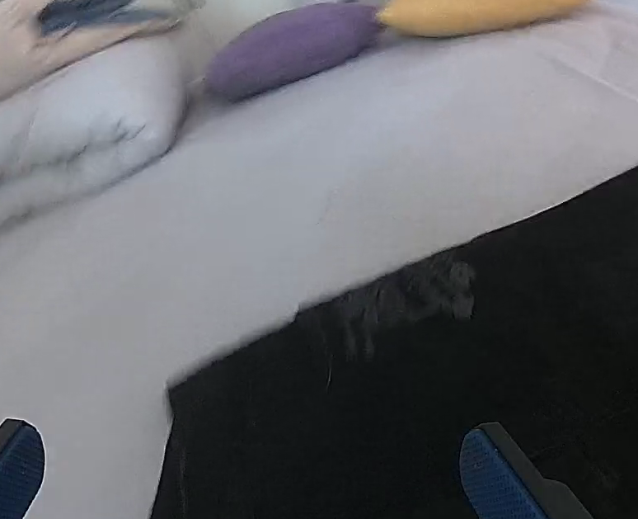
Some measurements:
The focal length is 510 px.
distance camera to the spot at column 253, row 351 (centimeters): 41.4
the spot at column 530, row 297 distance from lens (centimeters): 35.3
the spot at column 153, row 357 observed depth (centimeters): 47.2
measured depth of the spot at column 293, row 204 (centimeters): 63.2
